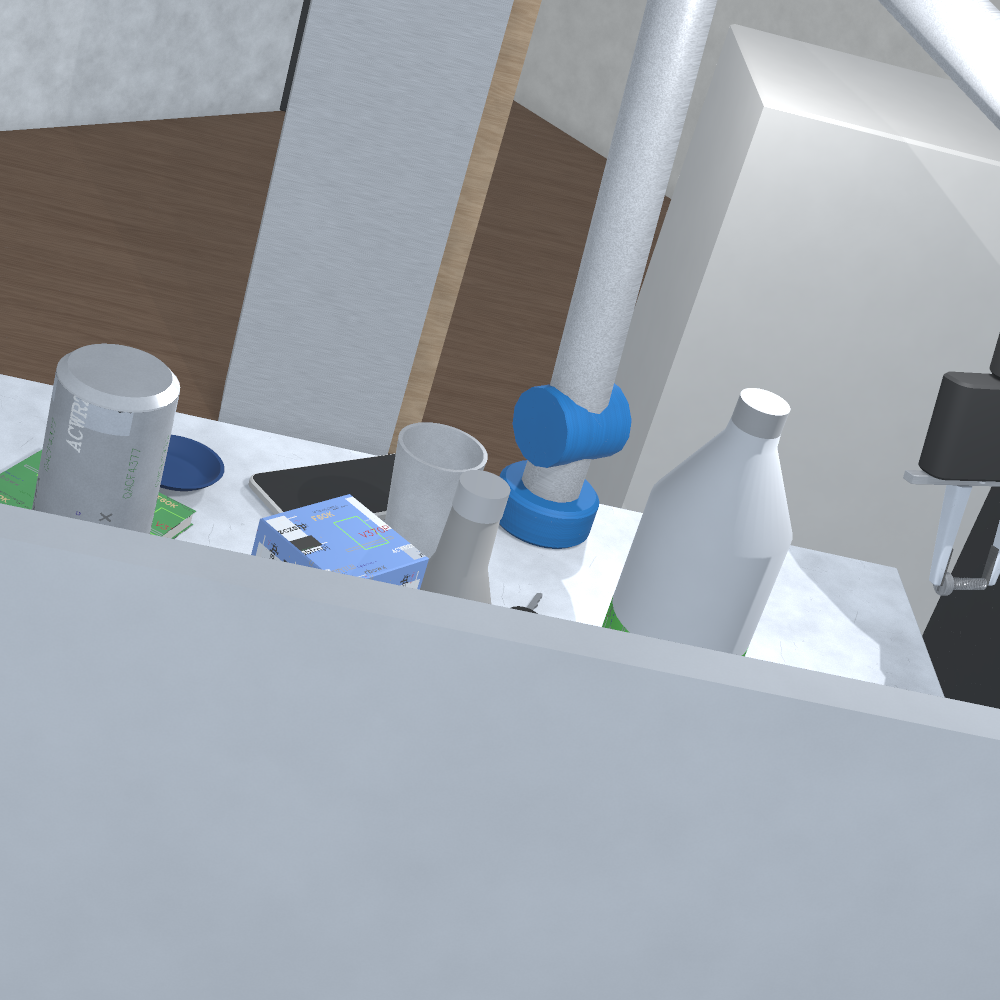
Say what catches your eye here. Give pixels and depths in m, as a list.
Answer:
- bolt (959, 584): 1.251 m

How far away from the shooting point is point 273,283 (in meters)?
3.122

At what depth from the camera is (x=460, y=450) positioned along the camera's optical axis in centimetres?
144.4

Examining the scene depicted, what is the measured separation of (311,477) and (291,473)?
16mm

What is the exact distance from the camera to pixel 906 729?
70.2cm

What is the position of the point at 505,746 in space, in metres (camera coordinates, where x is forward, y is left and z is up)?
(0.700, -0.002, -0.088)

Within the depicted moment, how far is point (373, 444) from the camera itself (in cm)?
328.3

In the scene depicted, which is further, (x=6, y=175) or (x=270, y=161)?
(x=270, y=161)

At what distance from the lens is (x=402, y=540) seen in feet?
3.580

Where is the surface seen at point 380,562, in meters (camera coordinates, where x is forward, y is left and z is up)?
(1.066, 0.065, -0.034)

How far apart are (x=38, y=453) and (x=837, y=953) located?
2.757 ft

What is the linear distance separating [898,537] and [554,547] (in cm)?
103.5

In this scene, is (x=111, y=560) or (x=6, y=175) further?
(x=6, y=175)

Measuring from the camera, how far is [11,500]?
1366 millimetres

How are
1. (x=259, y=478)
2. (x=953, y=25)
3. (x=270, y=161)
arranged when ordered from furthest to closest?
(x=270, y=161) → (x=259, y=478) → (x=953, y=25)

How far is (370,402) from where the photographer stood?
324.1 centimetres

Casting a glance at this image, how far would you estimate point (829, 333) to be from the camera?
2.300 metres

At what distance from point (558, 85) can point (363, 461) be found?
11.526 ft
